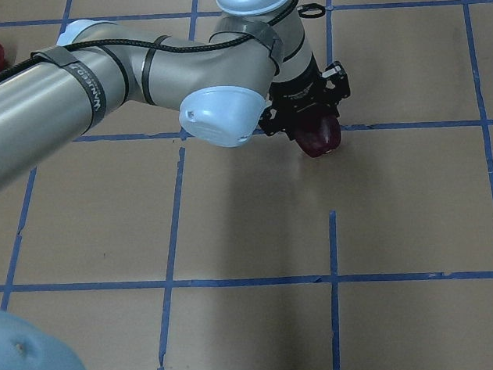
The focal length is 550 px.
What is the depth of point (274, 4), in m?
0.556
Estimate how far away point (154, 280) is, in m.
0.800
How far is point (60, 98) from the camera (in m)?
0.452
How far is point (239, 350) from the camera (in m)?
0.752
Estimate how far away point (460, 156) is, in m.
0.855
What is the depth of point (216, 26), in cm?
56.2
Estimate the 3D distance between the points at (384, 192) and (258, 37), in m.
0.376
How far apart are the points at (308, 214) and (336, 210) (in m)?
0.043
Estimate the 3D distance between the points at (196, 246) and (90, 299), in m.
0.167
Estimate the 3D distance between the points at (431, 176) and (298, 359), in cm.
33.0
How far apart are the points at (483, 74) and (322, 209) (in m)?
0.352
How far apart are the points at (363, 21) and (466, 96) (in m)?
0.225
